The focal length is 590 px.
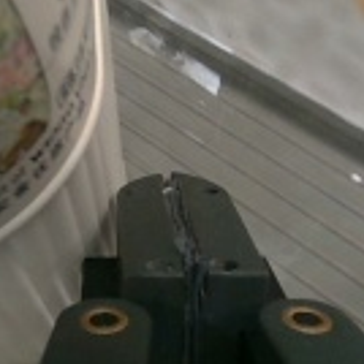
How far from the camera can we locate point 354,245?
0.626ft

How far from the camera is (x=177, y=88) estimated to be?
0.22m

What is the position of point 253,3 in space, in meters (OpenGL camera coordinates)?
(0.023, 0.059, -0.202)

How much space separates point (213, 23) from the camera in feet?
0.73

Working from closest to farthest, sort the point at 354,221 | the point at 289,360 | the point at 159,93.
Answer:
1. the point at 289,360
2. the point at 354,221
3. the point at 159,93

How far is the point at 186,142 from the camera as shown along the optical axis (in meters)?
0.21

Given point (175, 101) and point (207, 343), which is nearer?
point (207, 343)

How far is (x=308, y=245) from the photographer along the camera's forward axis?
19.0 centimetres

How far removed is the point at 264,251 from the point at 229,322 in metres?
0.11

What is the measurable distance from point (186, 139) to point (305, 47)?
5.0 centimetres

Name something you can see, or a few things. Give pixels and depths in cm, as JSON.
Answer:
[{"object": "tray floor", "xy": [340, 221], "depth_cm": 19.5}]

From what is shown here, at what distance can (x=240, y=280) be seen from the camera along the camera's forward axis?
0.265 ft

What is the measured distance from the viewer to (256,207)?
0.642 feet

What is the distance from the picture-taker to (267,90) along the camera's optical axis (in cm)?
21.8

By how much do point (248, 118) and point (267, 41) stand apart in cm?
2.7

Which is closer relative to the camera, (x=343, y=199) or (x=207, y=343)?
(x=207, y=343)

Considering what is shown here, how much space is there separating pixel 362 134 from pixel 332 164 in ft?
0.05

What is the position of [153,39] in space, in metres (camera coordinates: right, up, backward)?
(-0.011, 0.055, -0.228)
